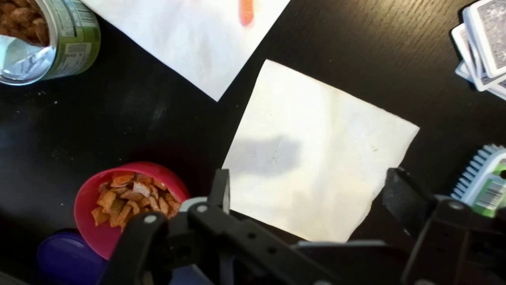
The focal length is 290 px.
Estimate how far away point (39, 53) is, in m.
0.223
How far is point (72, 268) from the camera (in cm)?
37.6
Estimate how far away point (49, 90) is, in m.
0.303
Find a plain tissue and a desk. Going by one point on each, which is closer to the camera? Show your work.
Plain tissue: pixel (320, 154), depth: about 30.4 cm
Desk: pixel (364, 51), depth: about 26.5 cm
Compare the depths: 26.5 < 30.4
Answer: desk
